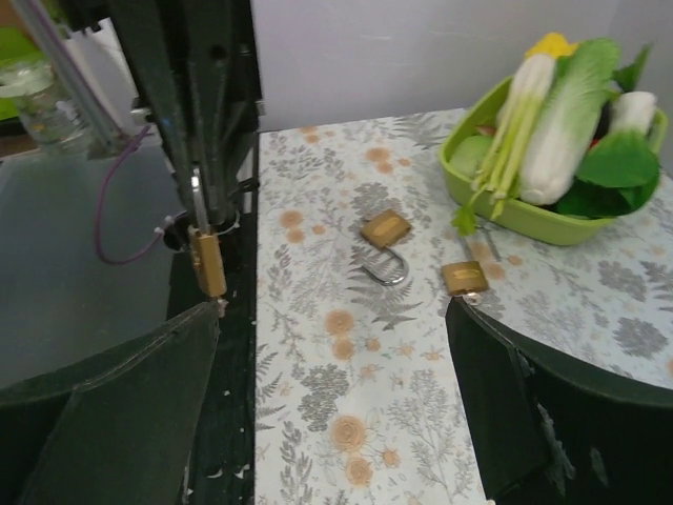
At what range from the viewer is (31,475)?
61 millimetres

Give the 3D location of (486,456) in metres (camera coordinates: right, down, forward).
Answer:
(0.041, 0.054, 0.112)

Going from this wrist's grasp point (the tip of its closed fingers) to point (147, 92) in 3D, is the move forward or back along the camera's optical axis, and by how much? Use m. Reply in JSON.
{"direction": "forward", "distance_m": 0.045}

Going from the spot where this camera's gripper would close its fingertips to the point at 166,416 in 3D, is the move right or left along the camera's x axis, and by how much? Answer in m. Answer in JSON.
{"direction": "left", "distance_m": 0.041}

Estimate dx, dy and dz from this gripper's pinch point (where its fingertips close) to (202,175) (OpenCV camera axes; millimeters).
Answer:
(-64, -59, 53)

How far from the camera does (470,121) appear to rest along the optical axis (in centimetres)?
70.8

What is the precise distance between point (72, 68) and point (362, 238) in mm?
615

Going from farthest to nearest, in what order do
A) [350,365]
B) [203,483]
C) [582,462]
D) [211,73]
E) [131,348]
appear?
1. [350,365]
2. [203,483]
3. [211,73]
4. [131,348]
5. [582,462]

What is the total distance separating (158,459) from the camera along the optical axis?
99 mm

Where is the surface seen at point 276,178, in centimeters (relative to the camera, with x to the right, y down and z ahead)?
(-11.2, -14.5, 76.3)

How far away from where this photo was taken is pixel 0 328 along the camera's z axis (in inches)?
23.84

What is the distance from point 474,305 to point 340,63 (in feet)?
1.78

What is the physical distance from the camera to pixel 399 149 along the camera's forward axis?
2.589 feet

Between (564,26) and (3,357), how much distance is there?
1.11m

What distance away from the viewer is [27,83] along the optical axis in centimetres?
75.7

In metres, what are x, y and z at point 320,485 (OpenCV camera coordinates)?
(-0.018, 0.247, 0.445)

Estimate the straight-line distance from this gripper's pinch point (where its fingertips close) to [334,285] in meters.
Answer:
0.46

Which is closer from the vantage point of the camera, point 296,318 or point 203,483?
point 203,483

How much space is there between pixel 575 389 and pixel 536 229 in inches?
23.04

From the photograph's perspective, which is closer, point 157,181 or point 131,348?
point 131,348

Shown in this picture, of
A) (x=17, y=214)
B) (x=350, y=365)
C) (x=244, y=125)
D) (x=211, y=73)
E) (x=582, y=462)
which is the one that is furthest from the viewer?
(x=17, y=214)

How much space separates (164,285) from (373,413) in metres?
0.37

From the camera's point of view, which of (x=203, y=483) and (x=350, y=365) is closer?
(x=203, y=483)

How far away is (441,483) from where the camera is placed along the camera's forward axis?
43.8 centimetres

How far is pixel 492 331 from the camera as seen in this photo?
111mm

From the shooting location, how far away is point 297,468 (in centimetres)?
45.6

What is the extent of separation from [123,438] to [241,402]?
45.7 centimetres
